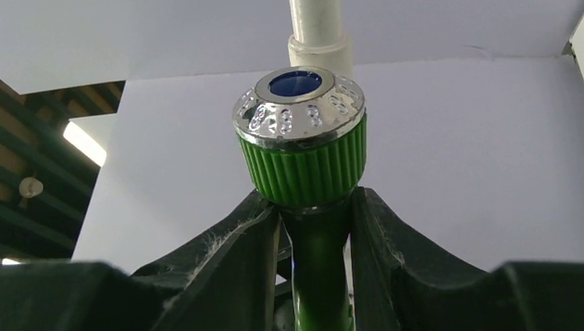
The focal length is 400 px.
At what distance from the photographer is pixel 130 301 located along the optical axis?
1.51 inches

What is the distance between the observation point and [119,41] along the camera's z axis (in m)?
0.832

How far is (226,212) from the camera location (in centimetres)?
74.5

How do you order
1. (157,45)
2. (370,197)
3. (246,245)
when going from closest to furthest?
(246,245)
(370,197)
(157,45)

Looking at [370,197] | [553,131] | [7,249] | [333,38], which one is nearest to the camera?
[370,197]

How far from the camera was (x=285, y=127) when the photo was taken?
10.2cm

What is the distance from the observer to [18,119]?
214.2 centimetres

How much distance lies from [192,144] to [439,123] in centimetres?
49.2

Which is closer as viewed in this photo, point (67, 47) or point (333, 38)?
point (333, 38)

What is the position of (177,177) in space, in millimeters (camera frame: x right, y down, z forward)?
(-223, 23, 804)

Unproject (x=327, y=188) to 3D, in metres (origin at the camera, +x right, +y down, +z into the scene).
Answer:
(0.010, 0.006, 0.112)

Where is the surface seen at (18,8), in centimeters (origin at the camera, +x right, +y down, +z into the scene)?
(-51.4, -29.5, 77.6)

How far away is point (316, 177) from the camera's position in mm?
108

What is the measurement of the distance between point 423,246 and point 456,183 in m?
0.637

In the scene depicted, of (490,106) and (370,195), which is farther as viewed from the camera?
(490,106)

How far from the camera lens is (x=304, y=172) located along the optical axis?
0.107 metres

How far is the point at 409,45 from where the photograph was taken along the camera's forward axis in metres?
0.767

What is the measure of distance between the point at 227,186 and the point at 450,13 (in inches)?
20.38

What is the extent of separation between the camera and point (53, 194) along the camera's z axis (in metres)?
2.302

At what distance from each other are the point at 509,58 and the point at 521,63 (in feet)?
0.082

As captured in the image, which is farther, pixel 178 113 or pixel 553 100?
pixel 178 113

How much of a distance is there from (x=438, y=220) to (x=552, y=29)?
42.3cm

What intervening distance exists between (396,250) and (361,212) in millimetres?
30
